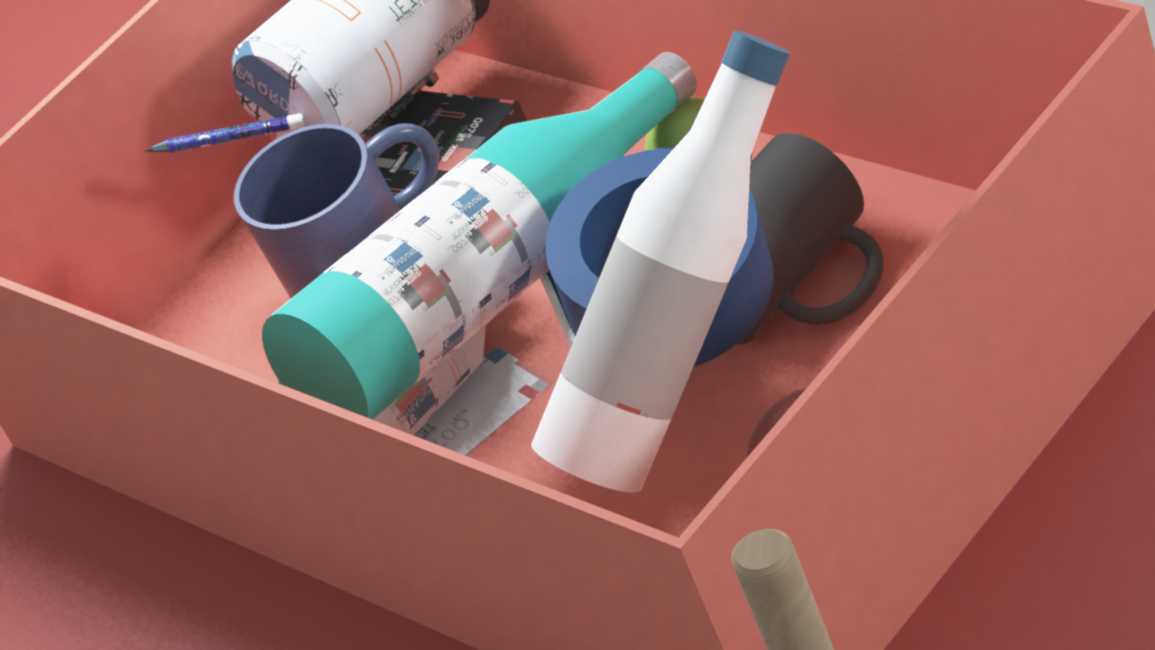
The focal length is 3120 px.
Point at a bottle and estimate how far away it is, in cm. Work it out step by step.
Pixel: (455, 252)
Endpoints: (445, 175), (532, 283)
Apparent size = sqrt((532 - 445)^2 + (283 - 175)^2) = 139 px
True size ≈ 7.5 cm
Depth = focal length * true size / apparent size = 3120 * 7.5 / 139 = 168.3 cm
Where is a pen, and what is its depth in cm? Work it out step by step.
Pixel: (229, 134)
Endpoints: (144, 150), (303, 120)
Apparent size = sqrt((303 - 144)^2 + (150 - 120)^2) = 162 px
True size ≈ 9.6 cm
Depth = focal length * true size / apparent size = 3120 * 9.6 / 162 = 184.9 cm
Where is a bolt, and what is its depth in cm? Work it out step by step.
Pixel: (412, 93)
Endpoints: (388, 117), (436, 74)
Apparent size = sqrt((436 - 388)^2 + (117 - 74)^2) = 64 px
True size ≈ 4.2 cm
Depth = focal length * true size / apparent size = 3120 * 4.2 / 64 = 204.8 cm
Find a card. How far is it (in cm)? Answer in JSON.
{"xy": [484, 403], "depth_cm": 178.4}
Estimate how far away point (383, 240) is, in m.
1.641
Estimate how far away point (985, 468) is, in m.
1.588
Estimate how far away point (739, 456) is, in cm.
168.8
